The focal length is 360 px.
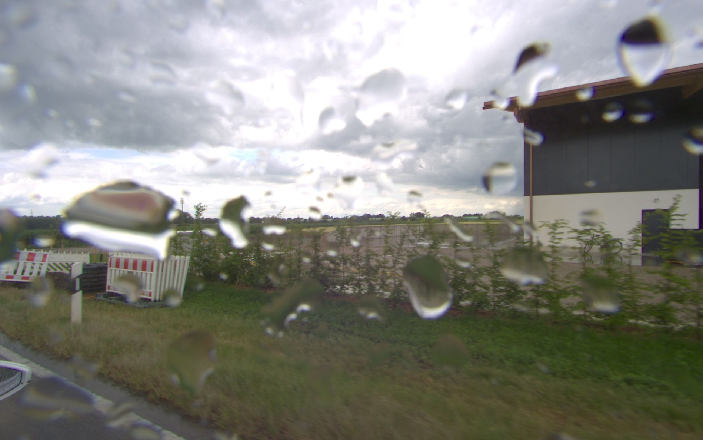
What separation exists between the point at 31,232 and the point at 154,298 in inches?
1589

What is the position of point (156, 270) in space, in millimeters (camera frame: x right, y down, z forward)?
(-4593, 1158, 8575)

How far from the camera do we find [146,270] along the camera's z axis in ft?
29.1

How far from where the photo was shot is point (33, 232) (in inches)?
1477

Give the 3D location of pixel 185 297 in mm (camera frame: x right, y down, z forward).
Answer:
(-4301, 1946, 9408)

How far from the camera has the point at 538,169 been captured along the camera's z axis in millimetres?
20605

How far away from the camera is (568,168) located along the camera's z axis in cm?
1983

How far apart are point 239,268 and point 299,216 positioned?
99.4 inches

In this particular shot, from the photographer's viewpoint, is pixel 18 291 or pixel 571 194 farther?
pixel 571 194

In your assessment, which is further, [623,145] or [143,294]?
[623,145]

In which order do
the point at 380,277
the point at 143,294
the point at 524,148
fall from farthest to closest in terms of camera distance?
the point at 524,148, the point at 143,294, the point at 380,277

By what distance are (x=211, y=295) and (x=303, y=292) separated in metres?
2.49

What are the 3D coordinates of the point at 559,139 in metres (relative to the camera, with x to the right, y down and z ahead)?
(11.42, -4.22, 20.07)

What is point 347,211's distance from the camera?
835 centimetres

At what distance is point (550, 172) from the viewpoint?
2030 centimetres

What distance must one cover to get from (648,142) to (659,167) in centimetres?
128

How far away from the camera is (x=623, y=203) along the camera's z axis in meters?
18.6

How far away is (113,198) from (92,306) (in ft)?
49.7

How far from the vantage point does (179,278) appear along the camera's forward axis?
9.06 meters

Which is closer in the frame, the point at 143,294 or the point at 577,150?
the point at 143,294

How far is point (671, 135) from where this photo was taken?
1757cm

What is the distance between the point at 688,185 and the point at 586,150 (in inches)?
179

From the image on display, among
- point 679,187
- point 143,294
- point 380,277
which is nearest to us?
point 380,277
